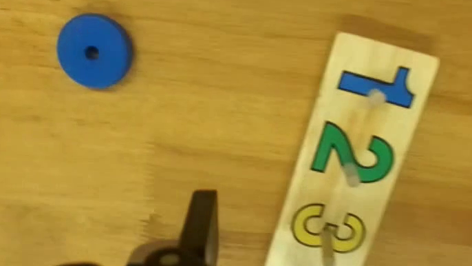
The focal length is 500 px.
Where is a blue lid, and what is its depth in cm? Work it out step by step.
Position in the image: (94, 47)
Opposite edges: (57, 51), (132, 51)
Span in the image = 132 - 57 = 75 px
Actual span ≈ 3.9 cm
Depth = focal length · actual span / span in the image = 500 · 3.9 / 75 = 26.0 cm
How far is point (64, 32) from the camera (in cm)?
26.1
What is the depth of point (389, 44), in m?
0.260
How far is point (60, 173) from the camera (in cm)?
29.2
